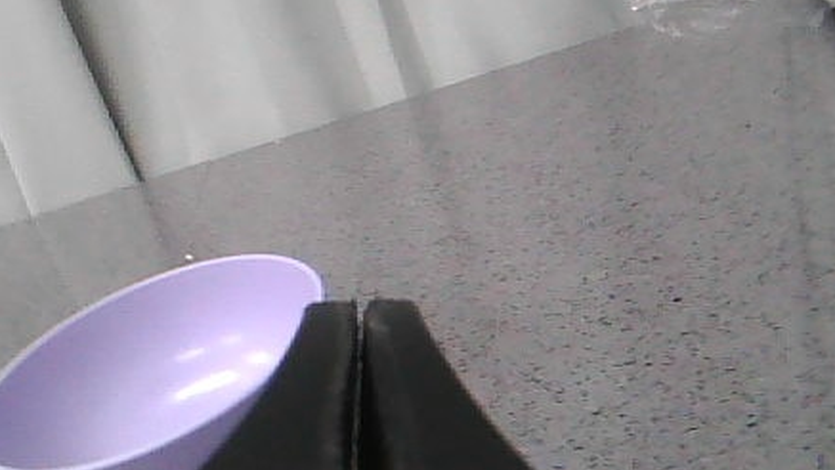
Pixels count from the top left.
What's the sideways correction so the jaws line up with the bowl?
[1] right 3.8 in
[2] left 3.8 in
2
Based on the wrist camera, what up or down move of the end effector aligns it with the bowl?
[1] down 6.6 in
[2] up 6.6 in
1
